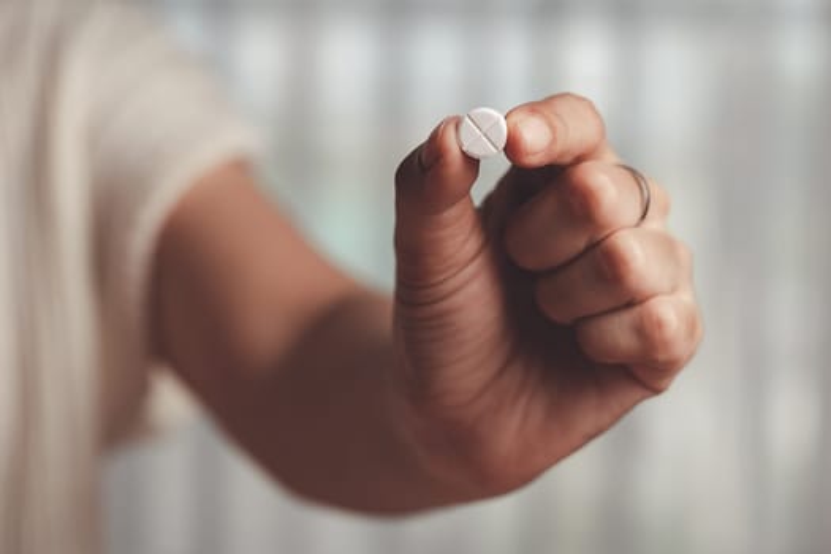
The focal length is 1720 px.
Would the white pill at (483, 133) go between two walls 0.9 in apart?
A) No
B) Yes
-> B
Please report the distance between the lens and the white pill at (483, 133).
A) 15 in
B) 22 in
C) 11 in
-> A
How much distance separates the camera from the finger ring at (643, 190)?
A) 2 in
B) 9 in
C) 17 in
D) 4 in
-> C
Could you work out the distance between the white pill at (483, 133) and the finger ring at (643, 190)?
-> 2 in
